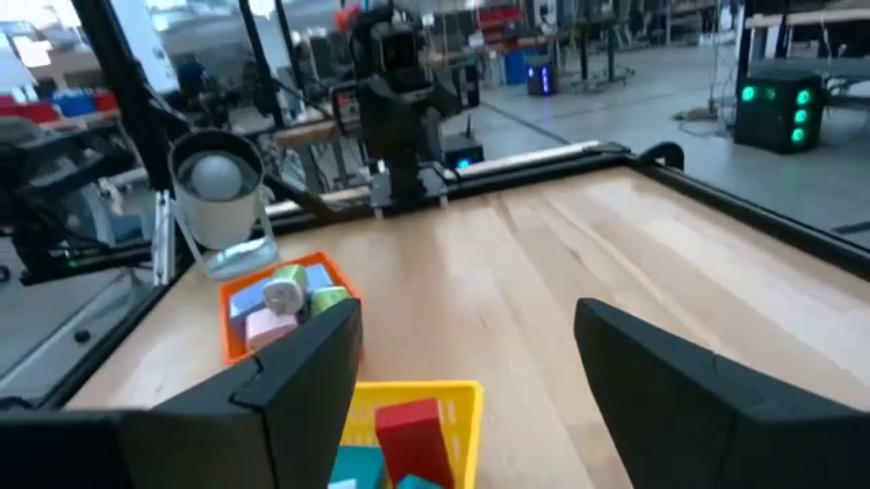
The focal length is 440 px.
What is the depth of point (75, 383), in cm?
43.0
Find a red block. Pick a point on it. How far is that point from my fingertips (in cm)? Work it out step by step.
Where the fingertips would meet: pixel (476, 316), depth ≈ 10.9 cm
Red block: pixel (409, 433), depth ≈ 22.5 cm
Forward = object depth − fingertip depth = 22.5 − 10.9 = 11.6 cm
Right of the fingertips ≈ -2.3 cm
Down from the fingertips ≈ 8.0 cm
Total distance = √(forward² + right² + down²) = √(11.6² + (-2.3)² + 8.0²) = 14.3 cm
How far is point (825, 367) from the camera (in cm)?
29.2
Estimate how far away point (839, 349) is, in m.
0.303
